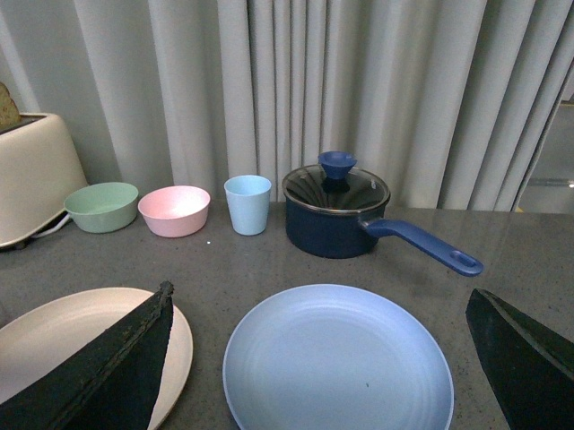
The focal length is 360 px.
closer to camera: the spot at <532, 227> or the light blue plate at pixel <335, 368>?

light blue plate at pixel <335, 368>

Checking: how far is the spot at <15, 81> from my camera right now (cm)? Digits only.

61.2

What's the distance from my viewpoint to the spot at <524, 326> (cm)? Digits only.

8.0

Range to the spot at <263, 233> (cm)? Digits only.

61.8

What depth would a depth sensor at the camera report for the spot at <82, 82> (cm)? Digits only.

63.4

I'd like the distance from the camera to the spot at <203, 186>. I need it in cm. Digits only.

71.3

